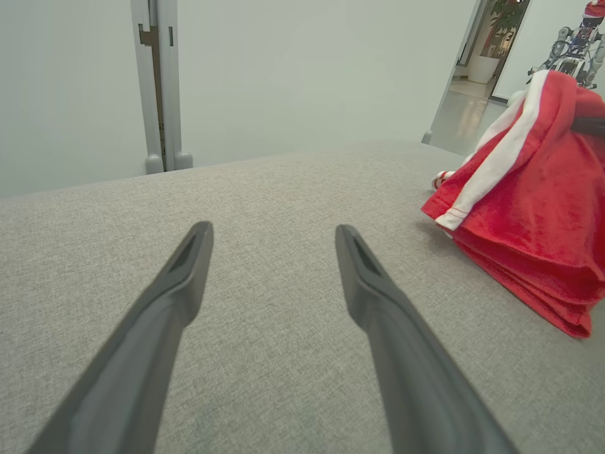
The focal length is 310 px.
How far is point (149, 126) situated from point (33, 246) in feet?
1.681

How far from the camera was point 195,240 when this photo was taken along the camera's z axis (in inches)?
3.60

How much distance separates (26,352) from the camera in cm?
14.0

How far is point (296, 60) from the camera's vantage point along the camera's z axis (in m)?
0.769

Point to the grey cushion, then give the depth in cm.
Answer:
[19, 265], 18.3 cm

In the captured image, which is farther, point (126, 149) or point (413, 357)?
point (126, 149)

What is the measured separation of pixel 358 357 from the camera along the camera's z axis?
7.13 inches

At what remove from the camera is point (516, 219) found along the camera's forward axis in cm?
26.4

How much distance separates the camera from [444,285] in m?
0.248

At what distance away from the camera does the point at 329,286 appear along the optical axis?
0.723 ft

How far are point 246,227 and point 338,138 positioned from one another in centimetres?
80.8

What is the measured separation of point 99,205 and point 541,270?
37.1 centimetres

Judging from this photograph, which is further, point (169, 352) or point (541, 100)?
point (541, 100)

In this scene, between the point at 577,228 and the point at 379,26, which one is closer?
the point at 577,228

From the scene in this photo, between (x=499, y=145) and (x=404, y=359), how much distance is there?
26.3 centimetres

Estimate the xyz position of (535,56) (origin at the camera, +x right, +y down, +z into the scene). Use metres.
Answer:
(2.250, -1.646, 3.077)

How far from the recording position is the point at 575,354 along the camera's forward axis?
22.6 cm

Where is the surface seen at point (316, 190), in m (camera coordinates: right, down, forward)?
(0.016, -0.041, 0.346)
